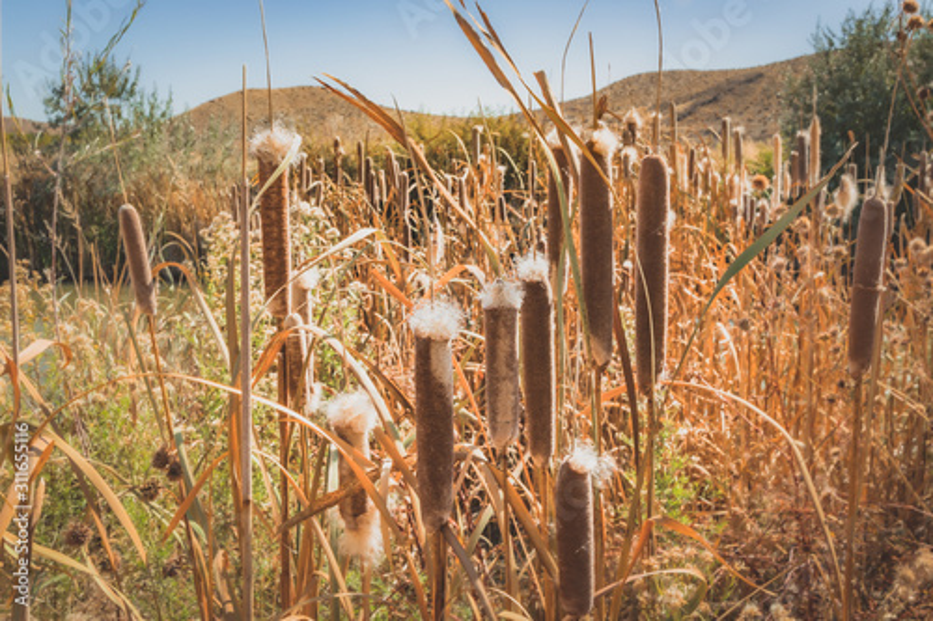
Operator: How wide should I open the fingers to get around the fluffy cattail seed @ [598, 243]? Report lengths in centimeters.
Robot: Something like 2.2 cm.
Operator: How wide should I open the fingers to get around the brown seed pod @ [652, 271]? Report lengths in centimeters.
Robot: Something like 2.6 cm.
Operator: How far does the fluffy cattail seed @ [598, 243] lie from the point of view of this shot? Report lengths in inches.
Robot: It's about 28.8 in away.
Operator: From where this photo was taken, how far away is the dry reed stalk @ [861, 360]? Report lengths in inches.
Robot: Its depth is about 35.8 in.
